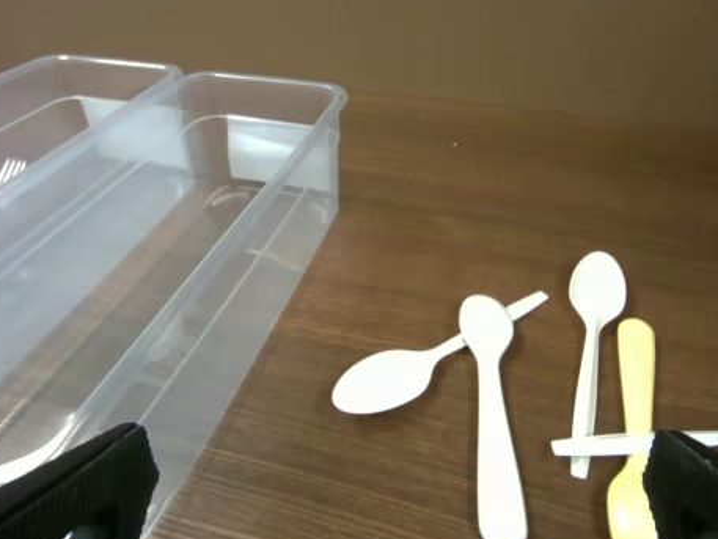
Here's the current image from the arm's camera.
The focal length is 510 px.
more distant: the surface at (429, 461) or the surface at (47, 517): The surface at (429, 461)
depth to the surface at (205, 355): 9.8 inches
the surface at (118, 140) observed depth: 14.0 inches
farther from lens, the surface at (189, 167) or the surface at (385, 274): The surface at (189, 167)
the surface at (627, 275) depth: 13.9 inches
